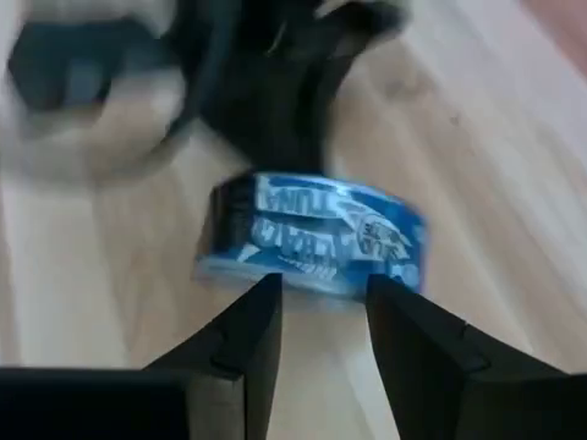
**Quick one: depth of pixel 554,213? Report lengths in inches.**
Roughly 8.2 in

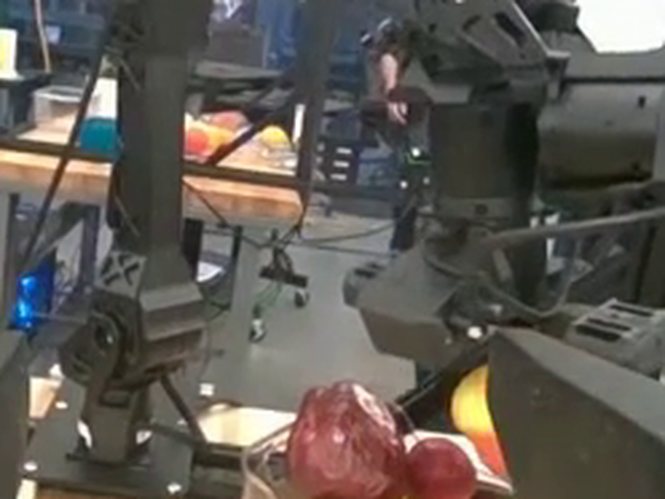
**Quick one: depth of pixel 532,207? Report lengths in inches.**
Roughly 18.0 in

